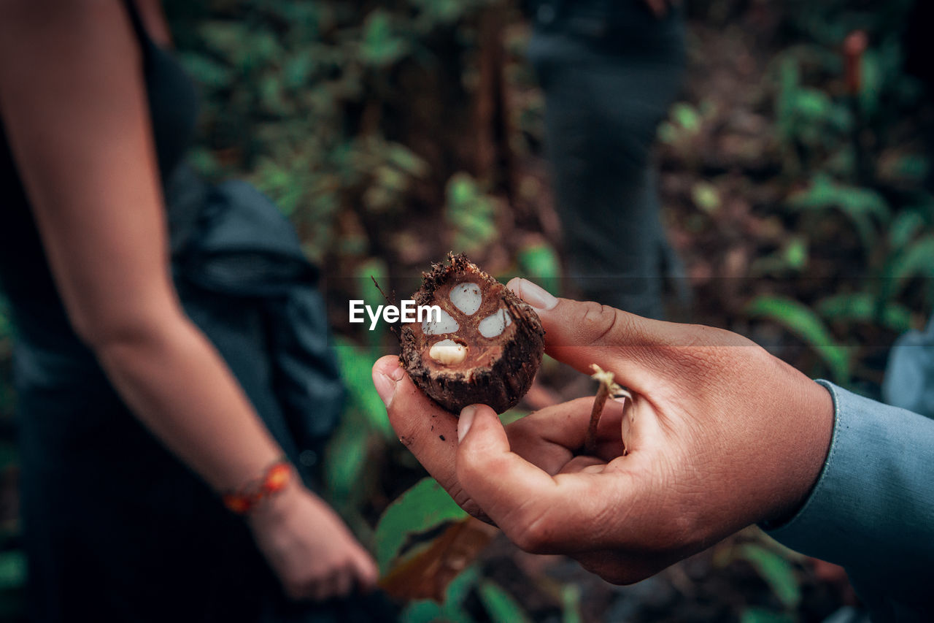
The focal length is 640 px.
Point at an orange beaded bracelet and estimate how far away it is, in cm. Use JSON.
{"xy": [260, 488], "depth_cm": 49.1}
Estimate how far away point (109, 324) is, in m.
0.426
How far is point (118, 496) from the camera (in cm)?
55.3
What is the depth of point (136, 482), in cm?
55.4
